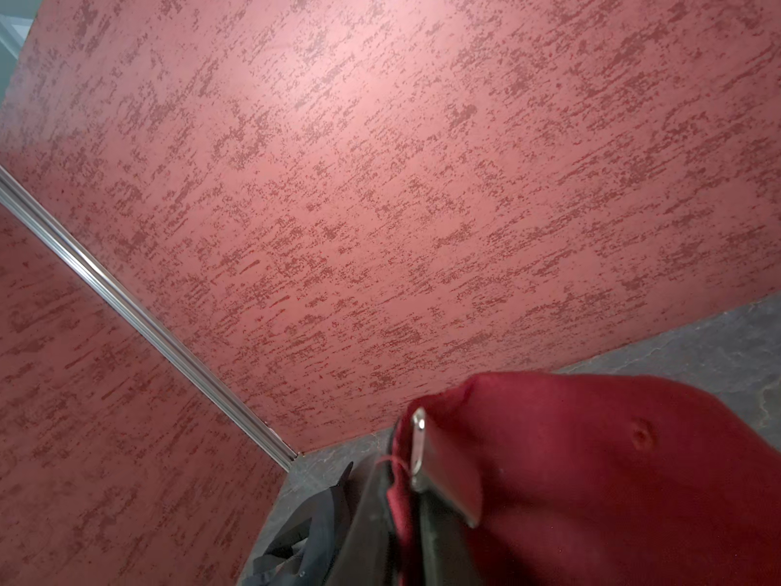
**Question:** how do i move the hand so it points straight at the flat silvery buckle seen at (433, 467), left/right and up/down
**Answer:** 0.6 centimetres to the right, 1.5 centimetres up

